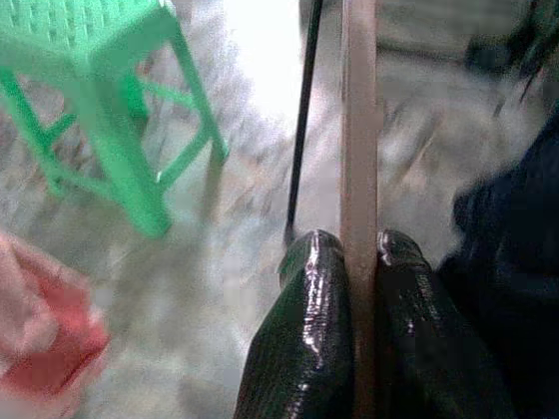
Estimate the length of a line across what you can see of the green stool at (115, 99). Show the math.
Physical size ≈ 34.8 cm
Endpoints: (23, 135), (195, 69)
Size in the image = √((195 − 23)² + (135 − 69)²) = 184 px
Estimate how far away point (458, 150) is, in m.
1.043
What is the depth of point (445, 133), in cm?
107.5
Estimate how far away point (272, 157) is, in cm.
99.2
